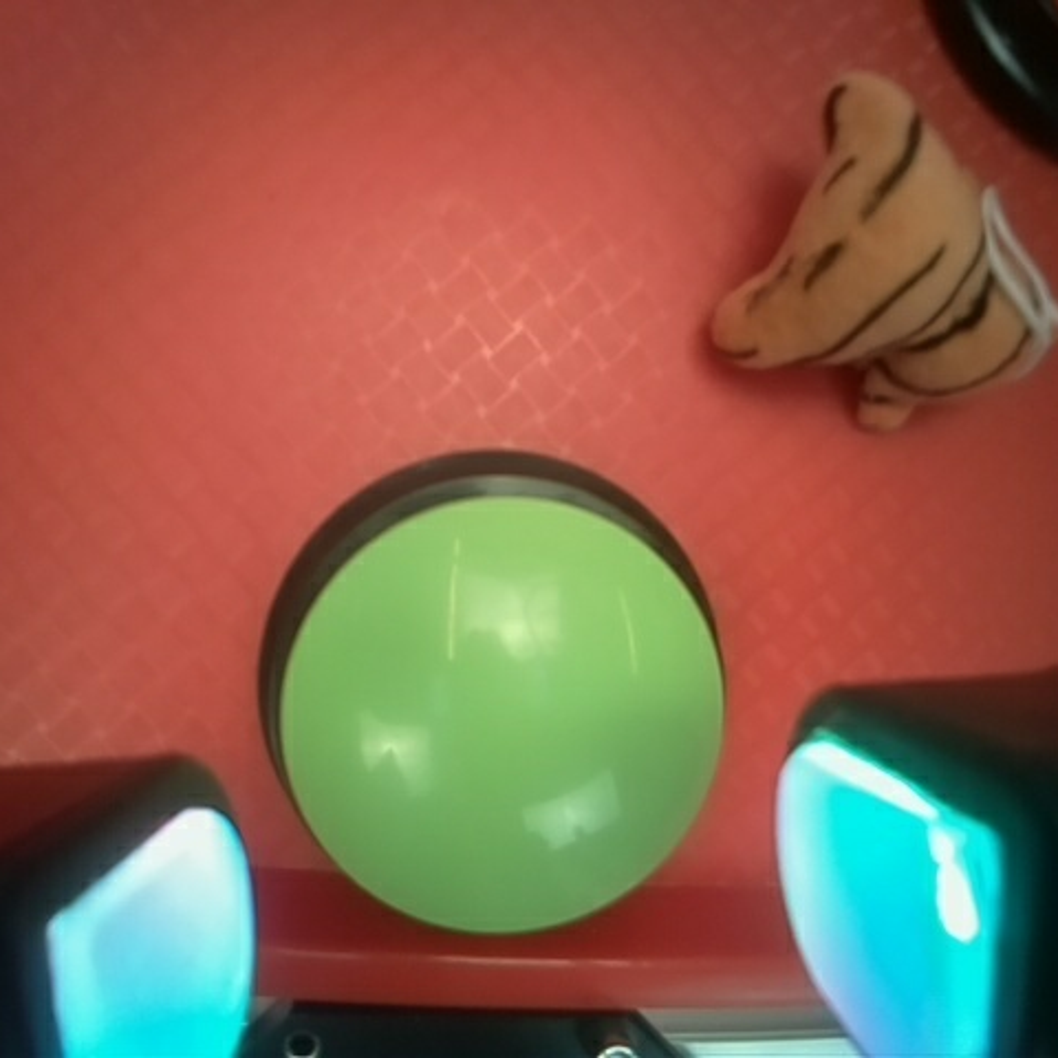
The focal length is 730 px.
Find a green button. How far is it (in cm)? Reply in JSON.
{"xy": [501, 706], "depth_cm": 11.3}
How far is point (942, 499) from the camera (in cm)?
15.7
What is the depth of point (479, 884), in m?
0.115
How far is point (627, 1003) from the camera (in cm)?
13.8
